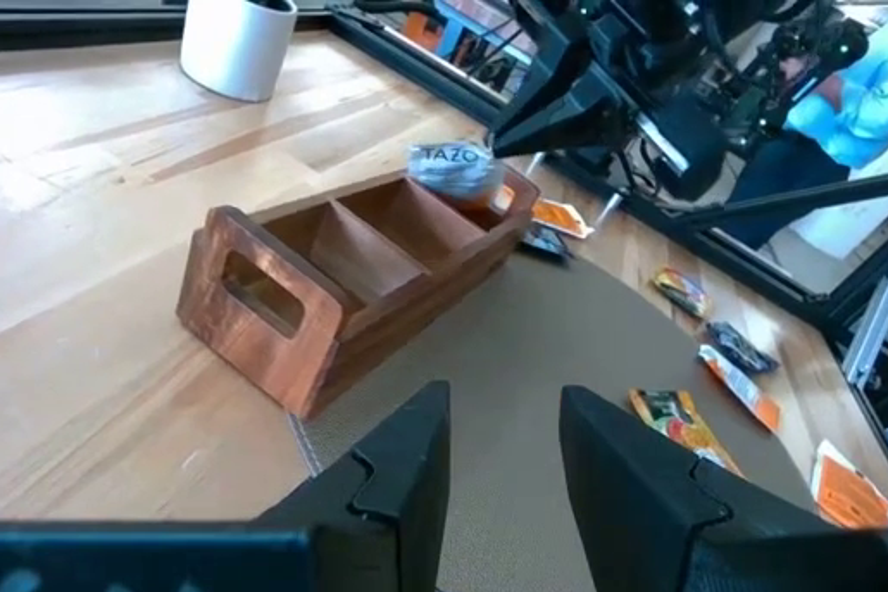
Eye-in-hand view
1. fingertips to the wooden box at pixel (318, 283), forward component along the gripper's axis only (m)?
~0.106 m
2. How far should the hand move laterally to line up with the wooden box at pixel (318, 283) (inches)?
2.6 in to the left
